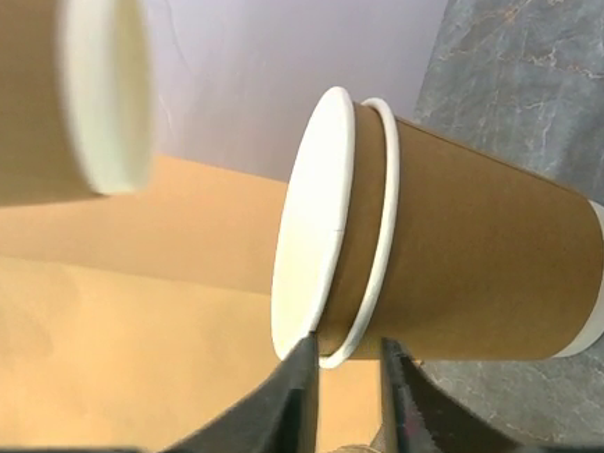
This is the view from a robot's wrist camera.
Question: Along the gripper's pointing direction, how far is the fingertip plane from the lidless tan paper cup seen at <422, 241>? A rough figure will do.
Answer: 2 cm

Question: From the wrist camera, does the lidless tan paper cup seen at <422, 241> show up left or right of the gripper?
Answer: right

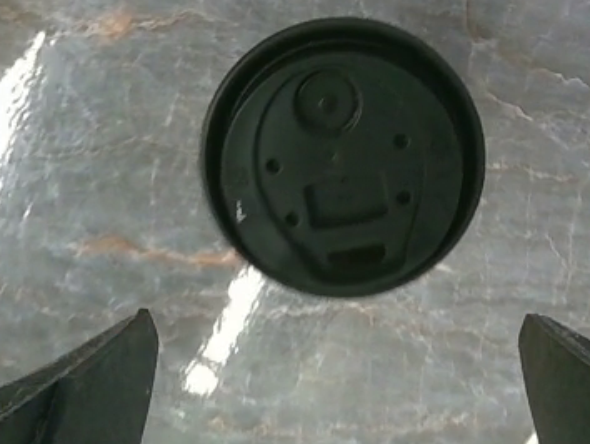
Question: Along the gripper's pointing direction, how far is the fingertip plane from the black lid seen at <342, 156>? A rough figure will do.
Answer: 6 cm

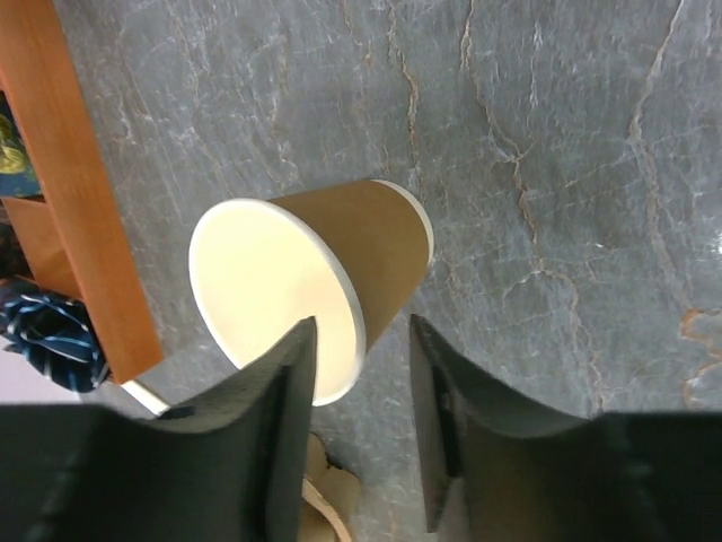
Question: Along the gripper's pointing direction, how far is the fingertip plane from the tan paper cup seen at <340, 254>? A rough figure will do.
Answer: 2 cm

